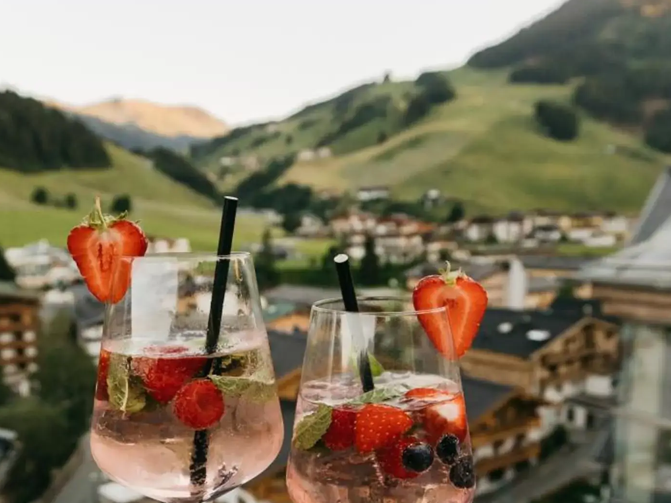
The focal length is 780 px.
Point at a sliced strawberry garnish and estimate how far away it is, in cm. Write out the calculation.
Position in the image: (105, 251)
Edges: (98, 196), (107, 300)
Apparent size = √((107 − 98)² + (300 − 196)²) = 104 px
True size ≈ 5.1 cm
Distance = focal length × true size / apparent size = 780 × 5.1 / 104 = 38.2 cm
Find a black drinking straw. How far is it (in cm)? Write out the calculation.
Position in the image: (214, 326)
Edges: (194, 485), (231, 196)
Apparent size = √((231 − 194)² + (485 − 196)²) = 291 px
True size ≈ 14.0 cm
Distance = focal length × true size / apparent size = 780 × 14.0 / 291 = 37.5 cm
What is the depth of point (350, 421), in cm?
34.6
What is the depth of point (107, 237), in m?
0.39
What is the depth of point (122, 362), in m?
0.37
